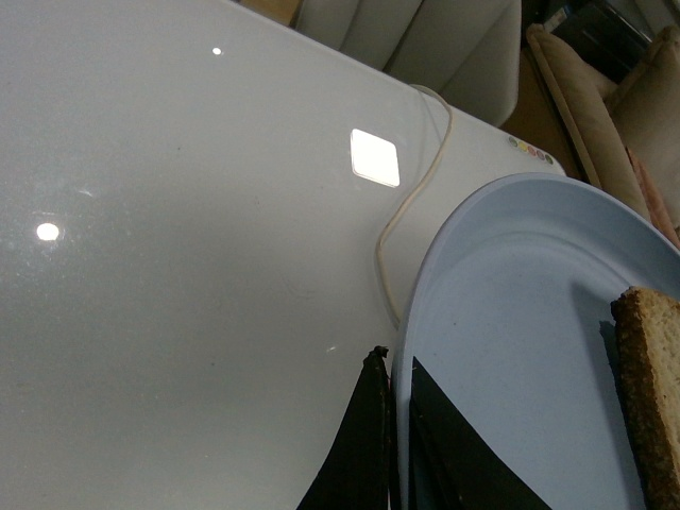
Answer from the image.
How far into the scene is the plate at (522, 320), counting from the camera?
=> Approximately 14.2 cm
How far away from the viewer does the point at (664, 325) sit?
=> Approximately 16.0 cm
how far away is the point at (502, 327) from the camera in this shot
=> Approximately 13.5 cm
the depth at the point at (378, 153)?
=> Approximately 57.1 cm
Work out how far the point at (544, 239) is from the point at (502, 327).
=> Approximately 4.7 cm
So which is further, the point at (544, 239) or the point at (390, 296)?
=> The point at (390, 296)
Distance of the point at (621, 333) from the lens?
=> Approximately 16.2 cm
